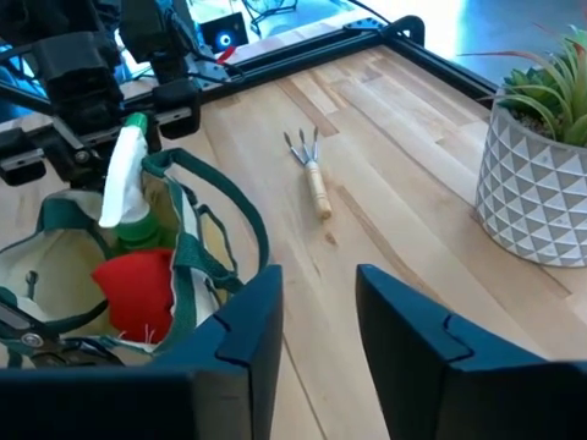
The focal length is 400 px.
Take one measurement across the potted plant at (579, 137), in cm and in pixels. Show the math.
Actual span ≈ 18.3 cm
Opposite edges: (578, 266), (580, 31)
Span in the image = √((580 - 578)² + (266 - 31)²) = 235 px
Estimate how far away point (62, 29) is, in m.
0.344
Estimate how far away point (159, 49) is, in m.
0.581
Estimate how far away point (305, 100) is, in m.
0.606
